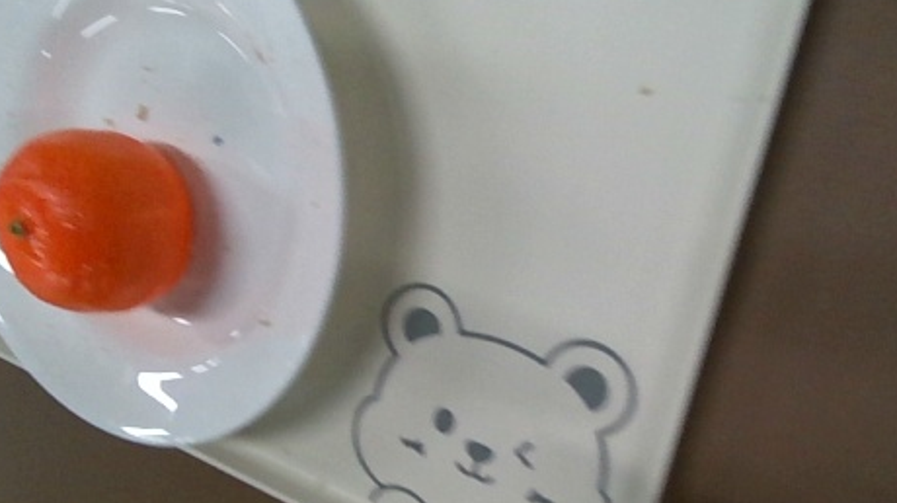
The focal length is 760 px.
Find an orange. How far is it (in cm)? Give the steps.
Location: (90, 209)
Edge pixels: (91, 131), (91, 310)
Apparent span = 310 - 131 = 179 px
Actual span ≈ 7.0 cm
Distance from the camera = focal length · actual span / apparent span = 760 · 7.0 / 179 = 29.7 cm
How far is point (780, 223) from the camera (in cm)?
23.3
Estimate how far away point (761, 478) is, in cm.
25.0
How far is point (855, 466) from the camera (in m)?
0.237
